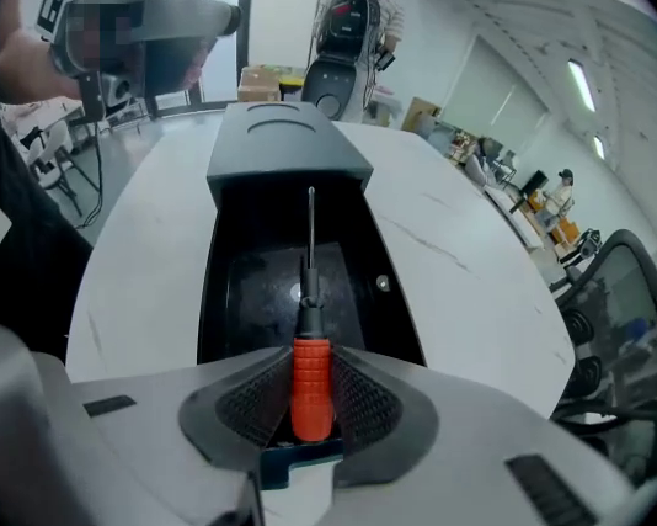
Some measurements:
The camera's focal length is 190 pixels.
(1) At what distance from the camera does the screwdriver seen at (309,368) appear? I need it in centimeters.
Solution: In camera coordinates, the screwdriver seen at (309,368) has a depth of 8.7 centimeters.
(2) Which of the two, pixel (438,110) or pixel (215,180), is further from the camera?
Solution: Comparing pixel (215,180) and pixel (438,110), the more distant object is pixel (438,110).
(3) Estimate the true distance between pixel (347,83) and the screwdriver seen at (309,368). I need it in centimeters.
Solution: The estimated distance from the screwdriver seen at (309,368) to pixel (347,83) is 122.6 centimeters.
